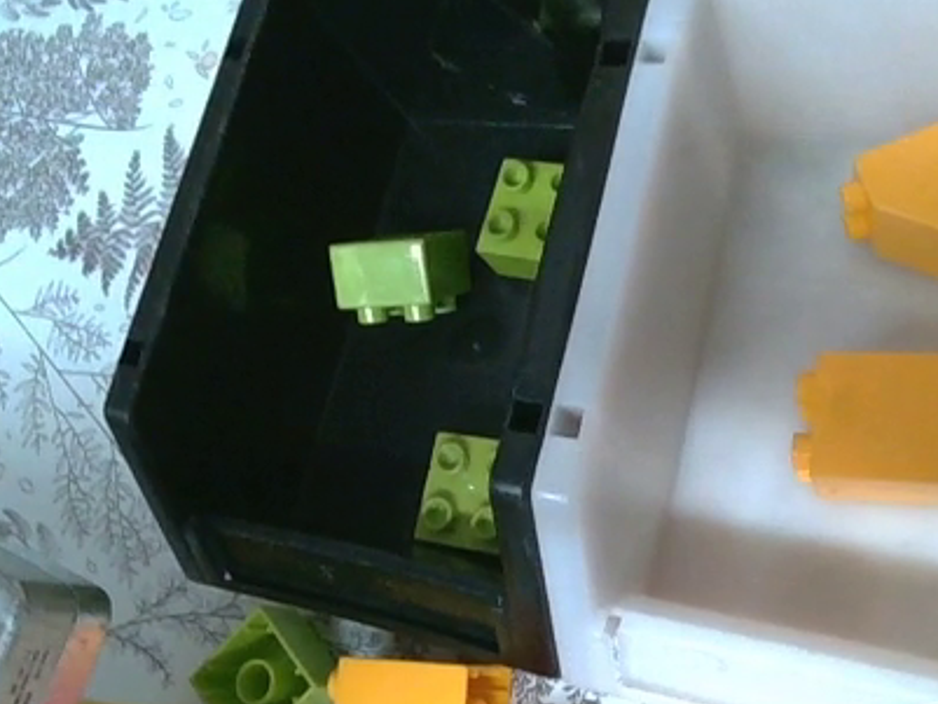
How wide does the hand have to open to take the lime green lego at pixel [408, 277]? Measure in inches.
0.9 inches
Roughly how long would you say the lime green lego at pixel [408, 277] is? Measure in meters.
0.041 meters
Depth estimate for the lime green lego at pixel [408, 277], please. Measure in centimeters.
26.7 centimeters
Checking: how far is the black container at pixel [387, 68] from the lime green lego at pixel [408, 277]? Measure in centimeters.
7.2 centimeters
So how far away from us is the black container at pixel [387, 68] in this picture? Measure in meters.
0.287 meters
